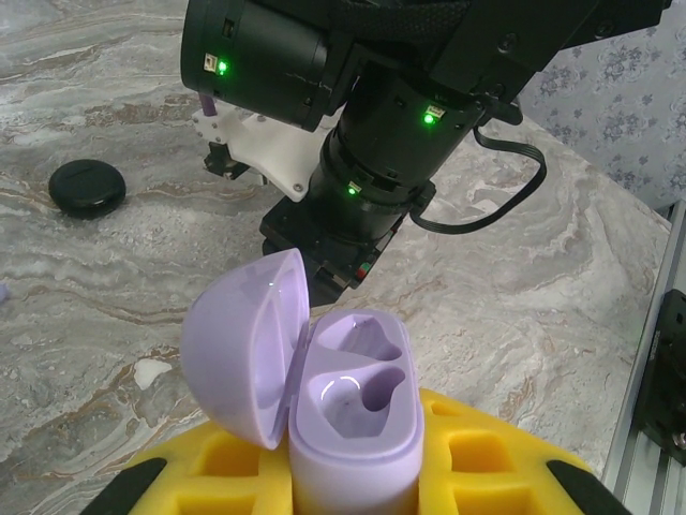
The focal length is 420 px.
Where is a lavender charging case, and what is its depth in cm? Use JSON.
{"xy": [337, 381], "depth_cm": 7.0}
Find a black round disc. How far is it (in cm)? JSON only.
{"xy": [87, 188], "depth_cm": 30.1}
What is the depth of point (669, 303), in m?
0.452
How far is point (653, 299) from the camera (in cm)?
46.1
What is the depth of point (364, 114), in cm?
18.6
